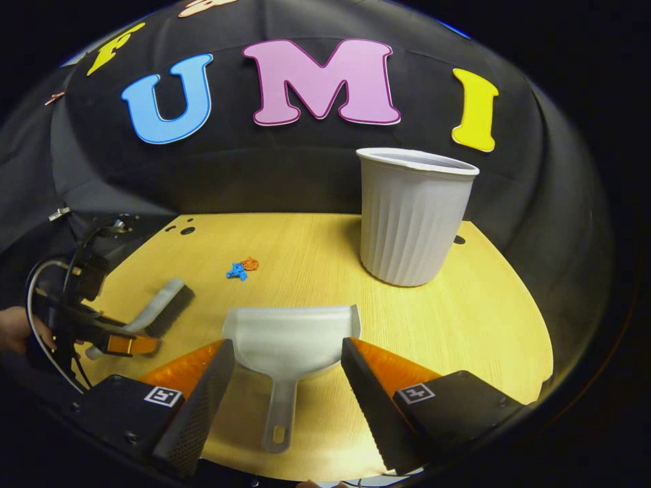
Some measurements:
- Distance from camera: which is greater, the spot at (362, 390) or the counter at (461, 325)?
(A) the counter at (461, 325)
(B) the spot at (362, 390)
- A
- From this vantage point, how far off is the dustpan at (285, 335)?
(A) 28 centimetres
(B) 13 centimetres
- A
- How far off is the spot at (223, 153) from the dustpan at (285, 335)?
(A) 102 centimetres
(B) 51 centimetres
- B
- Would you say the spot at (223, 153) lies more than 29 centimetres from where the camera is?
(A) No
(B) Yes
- B
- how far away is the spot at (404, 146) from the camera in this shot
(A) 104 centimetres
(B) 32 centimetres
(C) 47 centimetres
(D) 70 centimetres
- C
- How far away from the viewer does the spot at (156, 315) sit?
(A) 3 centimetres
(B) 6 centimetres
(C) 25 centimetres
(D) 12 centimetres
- C
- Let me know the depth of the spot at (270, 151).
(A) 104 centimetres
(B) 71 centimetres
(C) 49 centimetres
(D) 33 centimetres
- C
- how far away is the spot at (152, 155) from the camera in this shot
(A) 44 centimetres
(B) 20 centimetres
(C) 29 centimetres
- A
